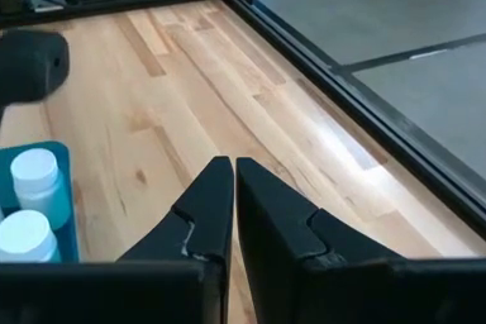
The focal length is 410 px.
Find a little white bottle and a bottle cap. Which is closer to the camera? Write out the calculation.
Little white bottle: at (41, 185), depth ~ 33.0 cm
Bottle cap: at (23, 237), depth ~ 28.1 cm
Comparison: 28.1 < 33.0
Closer to the camera: bottle cap
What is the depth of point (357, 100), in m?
0.52
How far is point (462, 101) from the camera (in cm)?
205.9
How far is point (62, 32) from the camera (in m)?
0.65
